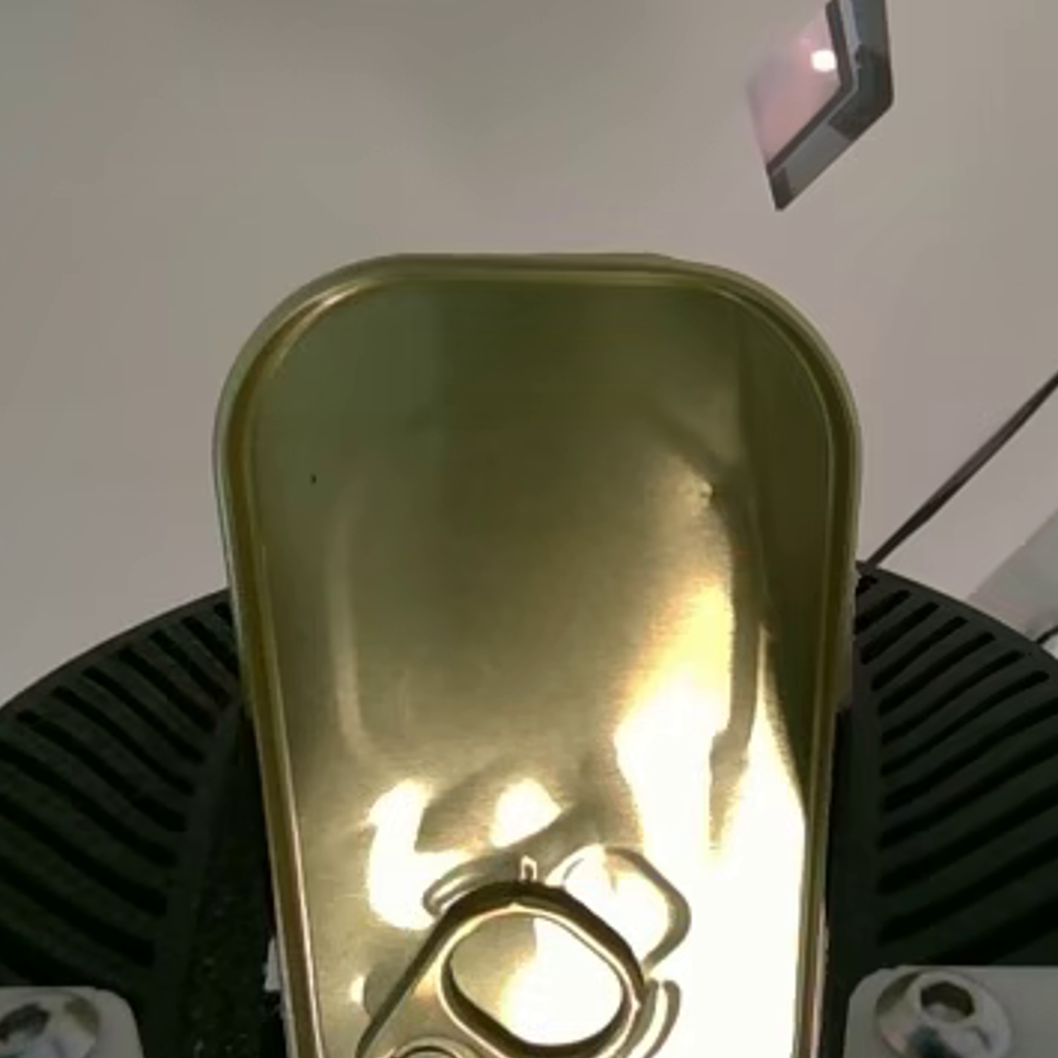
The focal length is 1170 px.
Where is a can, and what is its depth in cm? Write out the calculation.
Position in the image: (540, 496)
Endpoints: (254, 727), (830, 727)
Span in pixels = 830 - 254 = 576 px
Real span ≈ 5.3 cm
Depth = focal length × real span / span in pixels = 1170 × 5.3 / 576 = 10.8 cm
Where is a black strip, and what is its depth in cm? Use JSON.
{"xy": [1017, 421], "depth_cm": 71.9}
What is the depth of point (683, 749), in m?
0.109
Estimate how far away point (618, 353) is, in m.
0.099
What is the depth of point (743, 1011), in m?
0.116
